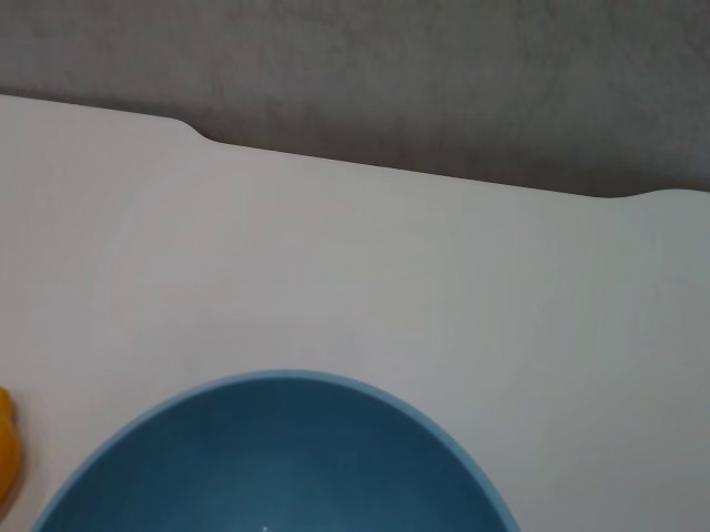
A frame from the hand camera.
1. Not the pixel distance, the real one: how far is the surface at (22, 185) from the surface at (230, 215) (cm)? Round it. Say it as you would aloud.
seventeen centimetres
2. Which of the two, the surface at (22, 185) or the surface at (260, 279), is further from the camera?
the surface at (22, 185)
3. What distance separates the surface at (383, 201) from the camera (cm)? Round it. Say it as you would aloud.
forty-nine centimetres
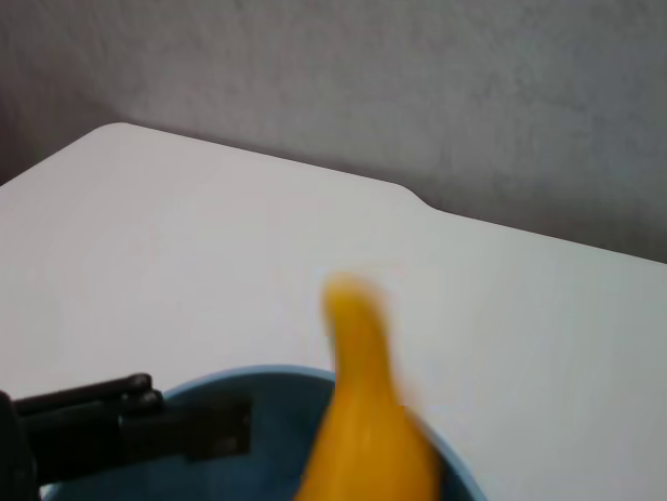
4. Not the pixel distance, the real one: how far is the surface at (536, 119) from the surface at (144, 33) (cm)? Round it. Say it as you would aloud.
forty centimetres
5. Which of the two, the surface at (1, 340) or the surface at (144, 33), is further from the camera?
the surface at (144, 33)
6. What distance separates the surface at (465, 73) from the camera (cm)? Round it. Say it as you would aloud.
fifty-two centimetres
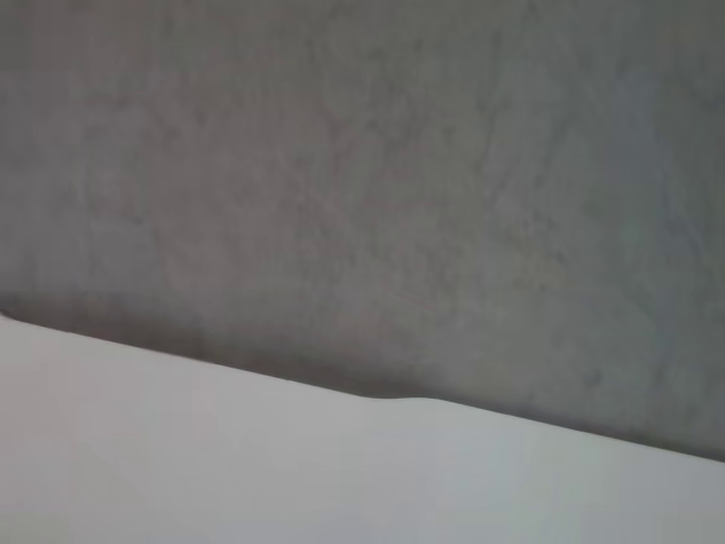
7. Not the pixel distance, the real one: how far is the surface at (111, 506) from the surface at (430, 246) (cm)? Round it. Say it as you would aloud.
twenty-eight centimetres
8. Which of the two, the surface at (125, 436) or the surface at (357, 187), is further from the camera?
the surface at (357, 187)
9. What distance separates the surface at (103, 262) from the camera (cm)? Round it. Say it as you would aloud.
fifty-nine centimetres
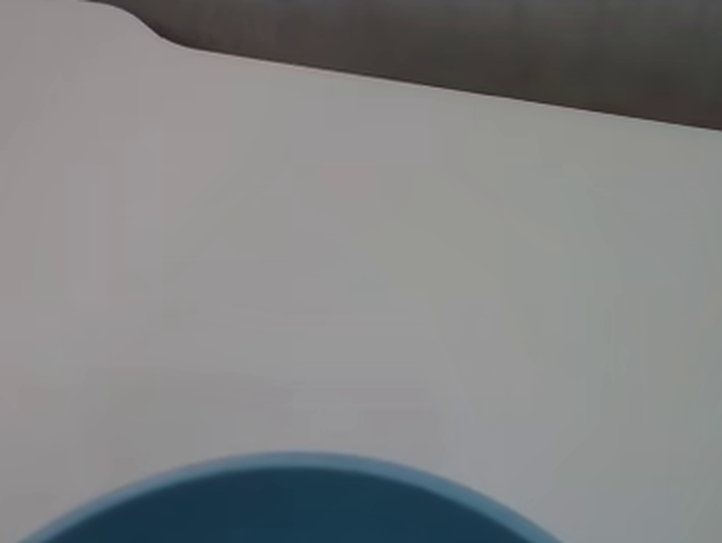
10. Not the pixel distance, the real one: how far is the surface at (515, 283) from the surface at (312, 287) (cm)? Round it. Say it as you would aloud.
seven centimetres
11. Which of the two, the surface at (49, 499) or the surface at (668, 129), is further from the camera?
the surface at (668, 129)
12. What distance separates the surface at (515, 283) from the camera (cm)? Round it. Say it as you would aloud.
forty-three centimetres
